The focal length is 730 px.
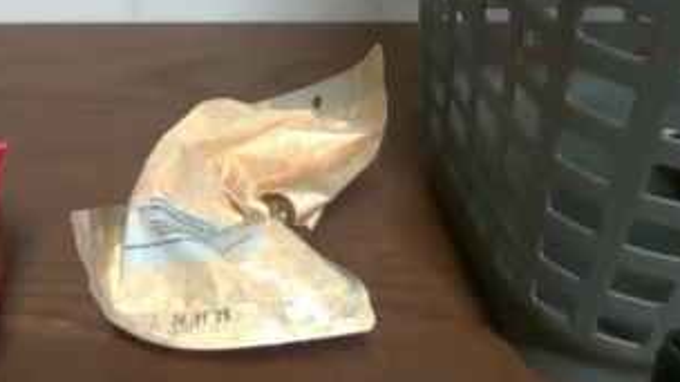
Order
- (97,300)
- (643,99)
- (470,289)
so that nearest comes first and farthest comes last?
1. (643,99)
2. (97,300)
3. (470,289)

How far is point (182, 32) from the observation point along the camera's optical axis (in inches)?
23.31

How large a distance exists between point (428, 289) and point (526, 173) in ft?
0.281

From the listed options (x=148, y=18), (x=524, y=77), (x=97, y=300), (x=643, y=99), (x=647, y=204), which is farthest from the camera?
(x=148, y=18)

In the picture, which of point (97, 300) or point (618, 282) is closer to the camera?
point (618, 282)

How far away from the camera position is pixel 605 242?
25.7cm

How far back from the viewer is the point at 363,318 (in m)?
0.298

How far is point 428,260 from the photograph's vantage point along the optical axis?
1.256 ft

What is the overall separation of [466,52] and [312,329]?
14.0cm

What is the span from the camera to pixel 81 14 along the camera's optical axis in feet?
1.935

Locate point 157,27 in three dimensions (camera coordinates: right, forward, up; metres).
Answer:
(-0.155, 0.593, 0.138)

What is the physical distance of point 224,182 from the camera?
353 mm

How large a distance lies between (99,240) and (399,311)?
5.58 inches

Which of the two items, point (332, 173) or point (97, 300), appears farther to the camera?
point (332, 173)

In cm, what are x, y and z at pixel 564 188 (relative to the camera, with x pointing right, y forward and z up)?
(8.0, 27.6, 0.2)

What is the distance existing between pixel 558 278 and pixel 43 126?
1.089ft

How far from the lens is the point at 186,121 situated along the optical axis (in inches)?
14.71

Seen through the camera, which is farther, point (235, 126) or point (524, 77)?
point (235, 126)

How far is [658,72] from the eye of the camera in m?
0.213

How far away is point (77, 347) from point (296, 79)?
0.927ft

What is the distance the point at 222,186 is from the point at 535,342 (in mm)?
156

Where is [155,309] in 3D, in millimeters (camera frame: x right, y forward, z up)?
(-78, 304, -50)

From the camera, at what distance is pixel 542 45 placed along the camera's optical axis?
10.01 inches
